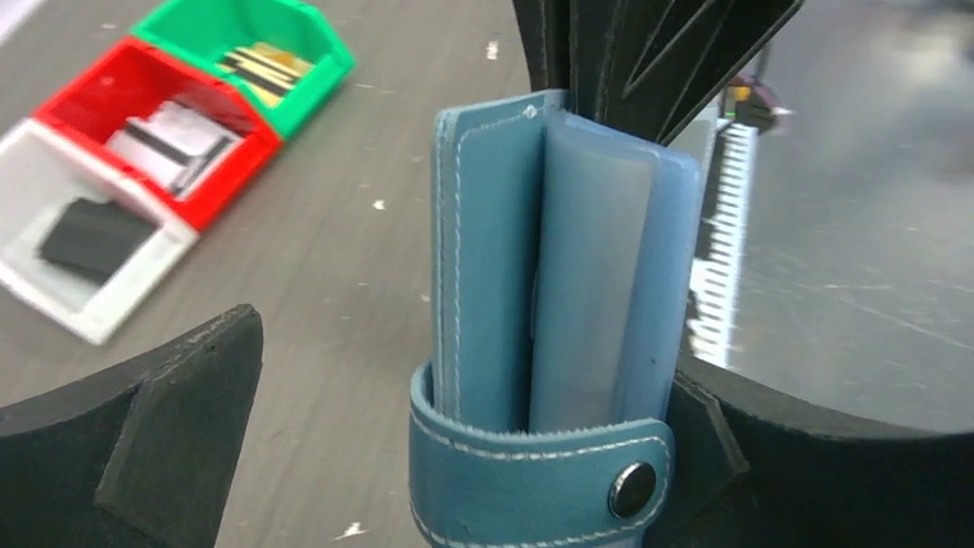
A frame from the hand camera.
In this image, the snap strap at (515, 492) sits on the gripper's right.
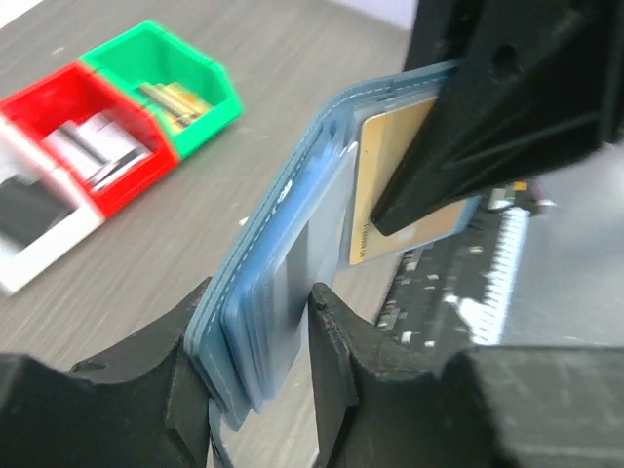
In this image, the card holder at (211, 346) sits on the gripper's left.
